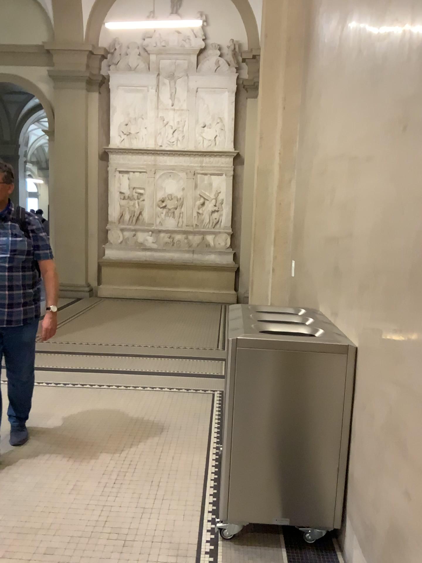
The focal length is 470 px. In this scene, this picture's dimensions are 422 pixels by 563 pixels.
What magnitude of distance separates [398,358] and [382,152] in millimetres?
809

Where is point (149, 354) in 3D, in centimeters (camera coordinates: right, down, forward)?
(-64, 77, 486)

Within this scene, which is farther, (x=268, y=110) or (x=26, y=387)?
(x=268, y=110)

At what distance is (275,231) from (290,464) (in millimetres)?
2673

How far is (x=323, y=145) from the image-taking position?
3.08 meters

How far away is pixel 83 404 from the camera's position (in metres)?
3.85

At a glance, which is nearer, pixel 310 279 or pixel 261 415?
pixel 261 415

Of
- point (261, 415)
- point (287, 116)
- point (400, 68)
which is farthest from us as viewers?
point (287, 116)

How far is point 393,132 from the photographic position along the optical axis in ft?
5.67

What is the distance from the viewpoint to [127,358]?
4855mm

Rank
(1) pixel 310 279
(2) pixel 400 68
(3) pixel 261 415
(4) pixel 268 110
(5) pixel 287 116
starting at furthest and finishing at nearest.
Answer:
(4) pixel 268 110 > (5) pixel 287 116 > (1) pixel 310 279 > (3) pixel 261 415 > (2) pixel 400 68

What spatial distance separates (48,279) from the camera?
9.52ft

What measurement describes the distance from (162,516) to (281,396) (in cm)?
95

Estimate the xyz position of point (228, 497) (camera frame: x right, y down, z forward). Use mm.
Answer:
(78, 1021, 2213)

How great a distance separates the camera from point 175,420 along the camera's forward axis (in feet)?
11.9

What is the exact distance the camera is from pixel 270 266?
14.8ft

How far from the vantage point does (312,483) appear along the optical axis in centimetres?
220

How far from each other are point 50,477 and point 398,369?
7.02 feet

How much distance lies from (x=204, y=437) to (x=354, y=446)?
1475 millimetres

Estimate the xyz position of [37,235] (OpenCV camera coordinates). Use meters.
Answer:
(-1.07, -0.27, 2.89)

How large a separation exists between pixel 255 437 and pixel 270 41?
3916mm

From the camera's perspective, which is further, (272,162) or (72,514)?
(272,162)

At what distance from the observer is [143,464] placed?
9.64 feet
